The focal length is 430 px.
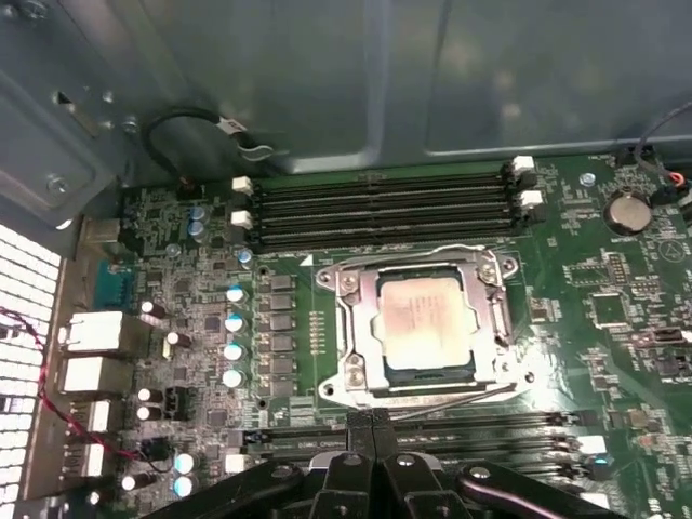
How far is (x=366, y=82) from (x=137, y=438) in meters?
0.19

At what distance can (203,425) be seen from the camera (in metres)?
0.20

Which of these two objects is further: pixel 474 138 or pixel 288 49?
pixel 474 138

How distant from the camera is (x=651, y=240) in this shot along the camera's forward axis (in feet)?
0.72

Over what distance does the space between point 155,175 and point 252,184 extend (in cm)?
5.5

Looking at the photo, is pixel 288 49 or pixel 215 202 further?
pixel 215 202

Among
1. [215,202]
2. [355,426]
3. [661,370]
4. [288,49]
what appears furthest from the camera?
[215,202]

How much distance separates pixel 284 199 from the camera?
0.23 meters

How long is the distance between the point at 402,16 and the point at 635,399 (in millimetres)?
193

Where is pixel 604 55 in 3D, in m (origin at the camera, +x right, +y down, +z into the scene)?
(0.108, -0.086, 0.176)

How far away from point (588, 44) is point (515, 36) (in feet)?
0.10

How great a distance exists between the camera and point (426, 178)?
0.768ft

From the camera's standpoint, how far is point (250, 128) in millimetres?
210

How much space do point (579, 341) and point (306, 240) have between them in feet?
0.47

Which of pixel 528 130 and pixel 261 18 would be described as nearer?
pixel 261 18

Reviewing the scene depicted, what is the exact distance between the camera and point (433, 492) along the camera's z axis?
9.4 centimetres

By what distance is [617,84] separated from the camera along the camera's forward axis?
7.54 inches

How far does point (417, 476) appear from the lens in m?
0.10

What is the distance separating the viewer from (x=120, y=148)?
0.20m

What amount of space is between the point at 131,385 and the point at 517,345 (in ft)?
0.61

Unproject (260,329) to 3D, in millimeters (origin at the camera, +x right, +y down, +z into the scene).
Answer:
(-42, 32, 213)

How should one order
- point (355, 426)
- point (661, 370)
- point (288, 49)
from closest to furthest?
point (355, 426) < point (288, 49) < point (661, 370)

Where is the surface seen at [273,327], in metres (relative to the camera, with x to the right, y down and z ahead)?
(-0.034, 0.031, 0.209)
